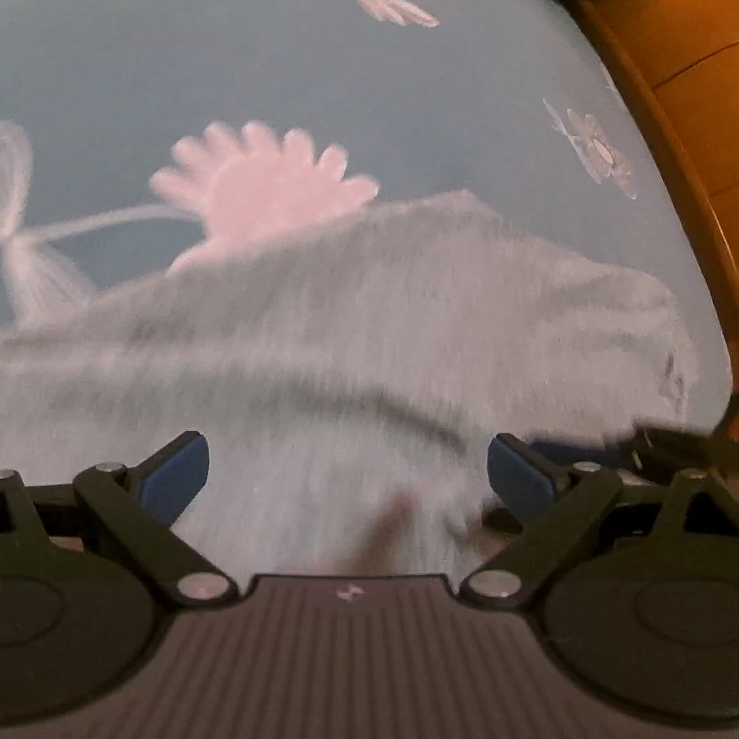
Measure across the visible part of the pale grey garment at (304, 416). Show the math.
Actual span ≈ 13.3 cm
Edges: (253, 254), (351, 564)
Span in pixels = √((351 - 253)² + (564 - 254)²) = 325 px
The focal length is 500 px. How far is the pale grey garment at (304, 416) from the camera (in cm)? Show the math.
Depth = focal length × actual span / span in pixels = 500 × 13.3 / 325 = 20.5 cm
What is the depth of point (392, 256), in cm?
24.2
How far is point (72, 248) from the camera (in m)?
0.17
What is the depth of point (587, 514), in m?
0.08
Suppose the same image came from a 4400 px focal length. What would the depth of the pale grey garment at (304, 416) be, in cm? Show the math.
Depth = focal length × actual span / span in pixels = 4400 × 13.3 / 325 = 180.1 cm
